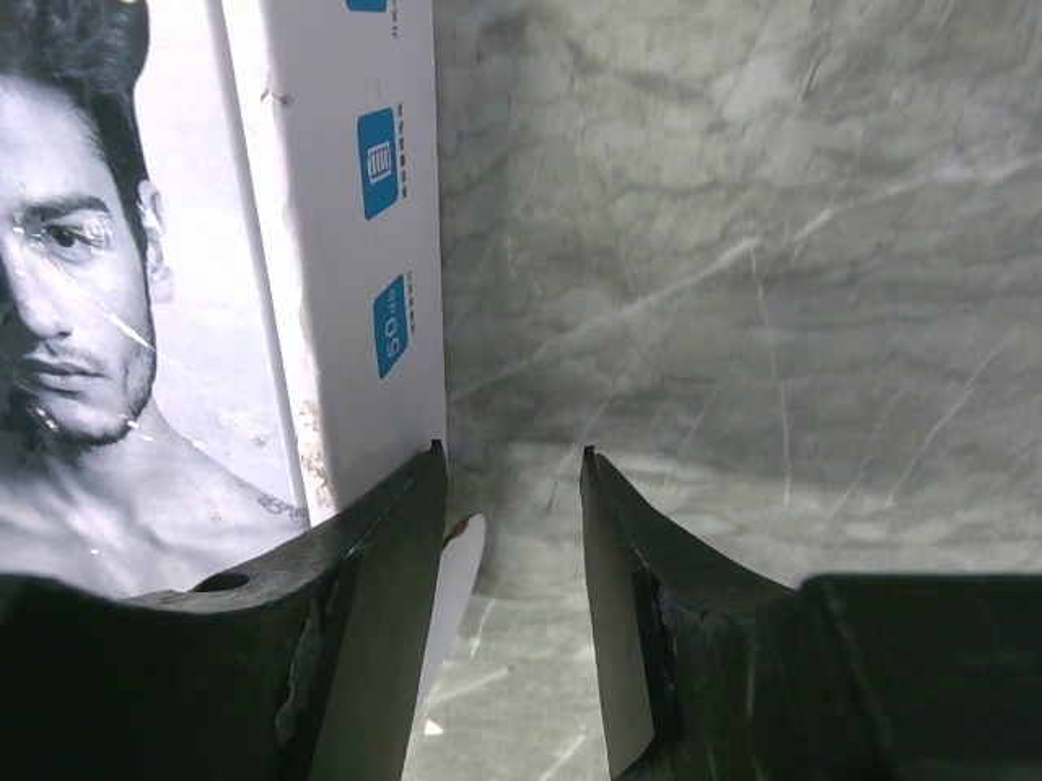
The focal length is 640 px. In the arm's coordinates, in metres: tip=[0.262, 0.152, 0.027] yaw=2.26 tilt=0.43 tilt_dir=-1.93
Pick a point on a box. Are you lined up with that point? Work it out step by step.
Box: pixel (334, 74)
Spot straight below the gripper: (527, 428)
Offset right in the image ~ -0.019 m
Offset up in the image ~ 0.084 m
Image right, in the arm's axes = (cos(yaw), sin(yaw)) = (cos(2.26), sin(2.26)) = (-0.636, 0.772)
Image up, in the arm's axes = (-sin(yaw), cos(yaw)) = (-0.772, -0.636)
Move = offset right * image right + offset up * image up = -0.019 * (-0.636, 0.772) + 0.084 * (-0.772, -0.636) = (-0.053, -0.068) m
Goal = tip + move = (0.262, 0.152) + (-0.053, -0.068) = (0.209, 0.084) m
Distance to move = sqrt((-0.053)**2 + (-0.068)**2) = 0.086 m
Lined up (within 0.02 m)? 0.086 >= 0.02, so no
